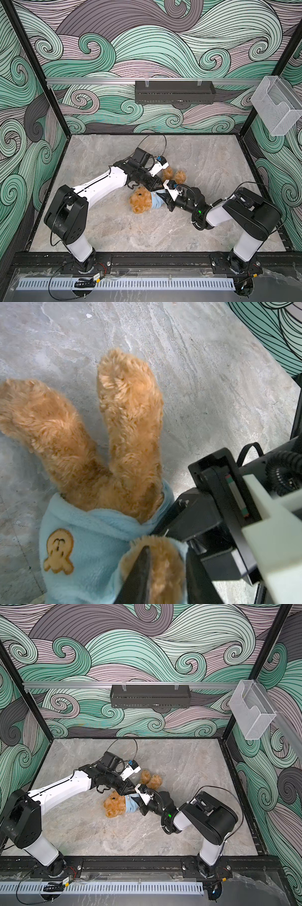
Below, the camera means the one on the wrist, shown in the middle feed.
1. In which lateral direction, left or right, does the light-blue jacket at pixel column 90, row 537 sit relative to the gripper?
Left, I think.
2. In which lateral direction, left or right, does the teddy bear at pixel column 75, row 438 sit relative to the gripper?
Left, I think.
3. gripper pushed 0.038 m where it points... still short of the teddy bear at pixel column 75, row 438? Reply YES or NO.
YES
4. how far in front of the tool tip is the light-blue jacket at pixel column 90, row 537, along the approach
Looks like 0.030 m.
